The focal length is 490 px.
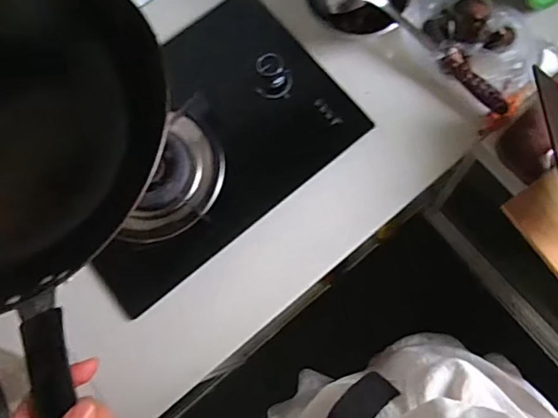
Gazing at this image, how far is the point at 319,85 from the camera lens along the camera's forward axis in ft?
2.486

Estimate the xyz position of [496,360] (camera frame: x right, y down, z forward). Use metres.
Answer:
(0.376, 0.259, 0.806)

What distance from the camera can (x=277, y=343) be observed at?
4.604 ft

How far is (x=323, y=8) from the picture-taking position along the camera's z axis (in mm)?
706

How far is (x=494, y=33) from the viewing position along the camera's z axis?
680 millimetres

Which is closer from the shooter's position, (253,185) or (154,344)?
(154,344)

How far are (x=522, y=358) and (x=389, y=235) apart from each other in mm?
483

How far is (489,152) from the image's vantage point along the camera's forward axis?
69.0 cm

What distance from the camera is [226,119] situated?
78.6 cm

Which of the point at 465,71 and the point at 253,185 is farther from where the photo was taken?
the point at 253,185

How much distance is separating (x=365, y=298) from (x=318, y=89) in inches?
32.09

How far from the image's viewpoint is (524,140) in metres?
0.664

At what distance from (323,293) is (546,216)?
81.8 centimetres

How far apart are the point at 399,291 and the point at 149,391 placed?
0.871 meters

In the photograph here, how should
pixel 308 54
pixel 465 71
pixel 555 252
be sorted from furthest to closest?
1. pixel 308 54
2. pixel 465 71
3. pixel 555 252

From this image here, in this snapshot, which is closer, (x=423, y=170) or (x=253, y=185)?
(x=423, y=170)

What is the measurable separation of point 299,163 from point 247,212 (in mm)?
113

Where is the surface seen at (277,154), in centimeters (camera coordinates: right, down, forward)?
(0.4, -8.7, 78.8)

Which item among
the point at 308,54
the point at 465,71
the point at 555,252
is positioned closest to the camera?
the point at 555,252

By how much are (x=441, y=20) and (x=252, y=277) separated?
0.482 metres

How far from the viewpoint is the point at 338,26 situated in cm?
72.0

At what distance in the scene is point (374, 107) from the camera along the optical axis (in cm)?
72.2

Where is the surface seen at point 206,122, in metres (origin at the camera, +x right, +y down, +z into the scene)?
(-0.100, -0.128, 0.740)
